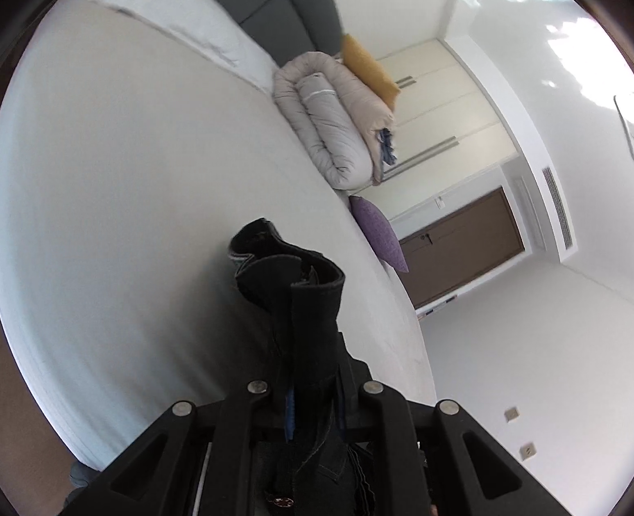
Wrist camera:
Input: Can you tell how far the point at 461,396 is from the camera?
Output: 143.8 centimetres
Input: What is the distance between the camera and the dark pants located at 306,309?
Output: 8.6 centimetres
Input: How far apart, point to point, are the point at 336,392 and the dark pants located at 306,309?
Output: 3.3 centimetres
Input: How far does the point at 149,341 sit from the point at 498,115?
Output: 308.5 centimetres
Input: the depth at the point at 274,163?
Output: 50.9 centimetres
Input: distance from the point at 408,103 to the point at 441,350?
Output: 249.0 centimetres
